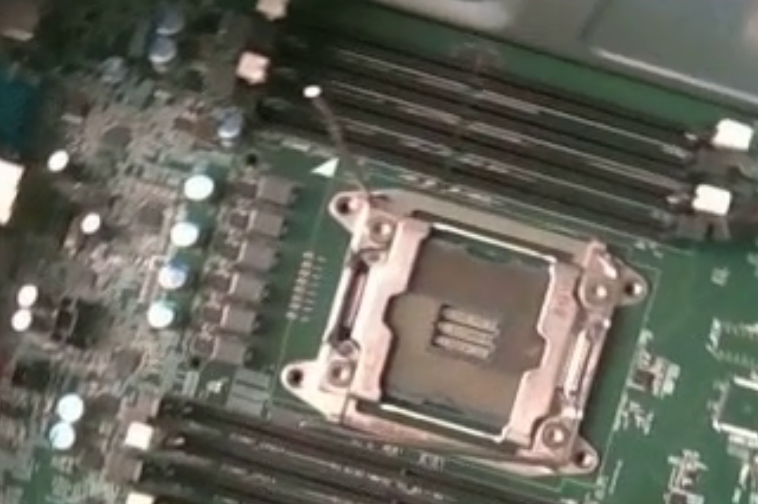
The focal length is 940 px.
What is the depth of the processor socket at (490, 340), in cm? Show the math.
True size: about 8.4 cm
Edge pixels: (335, 298), (595, 369)
Apparent size = sqrt((595 - 335)^2 + (369 - 298)^2) = 270 px
Depth = focal length * true size / apparent size = 940 * 8.4 / 270 = 29.2 cm
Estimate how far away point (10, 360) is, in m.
0.30
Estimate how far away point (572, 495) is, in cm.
29.8
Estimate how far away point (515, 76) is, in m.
0.29
